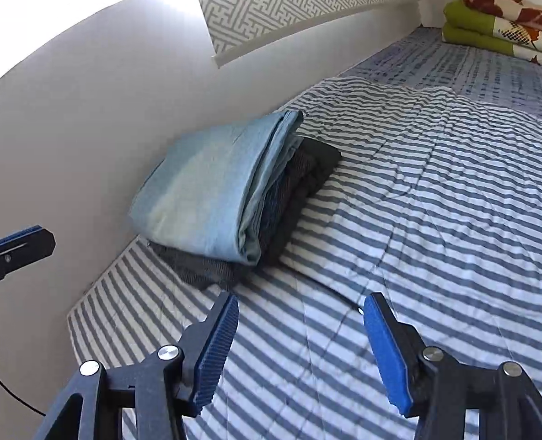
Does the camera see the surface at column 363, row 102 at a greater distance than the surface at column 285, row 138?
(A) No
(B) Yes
(B) Yes
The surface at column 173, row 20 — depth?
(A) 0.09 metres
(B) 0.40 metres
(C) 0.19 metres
(B) 0.40 metres
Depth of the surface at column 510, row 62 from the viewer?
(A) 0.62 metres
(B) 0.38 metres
(A) 0.62 metres
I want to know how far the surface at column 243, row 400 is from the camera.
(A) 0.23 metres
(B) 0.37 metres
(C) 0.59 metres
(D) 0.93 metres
(A) 0.23 metres
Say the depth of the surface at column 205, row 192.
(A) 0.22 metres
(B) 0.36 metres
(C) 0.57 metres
(B) 0.36 metres
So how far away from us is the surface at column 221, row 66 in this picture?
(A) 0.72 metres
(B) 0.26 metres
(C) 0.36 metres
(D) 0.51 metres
(D) 0.51 metres
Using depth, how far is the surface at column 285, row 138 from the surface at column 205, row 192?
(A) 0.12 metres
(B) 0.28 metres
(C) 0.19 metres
(A) 0.12 metres
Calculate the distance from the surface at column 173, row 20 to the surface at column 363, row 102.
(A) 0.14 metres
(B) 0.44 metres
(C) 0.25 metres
(B) 0.44 metres
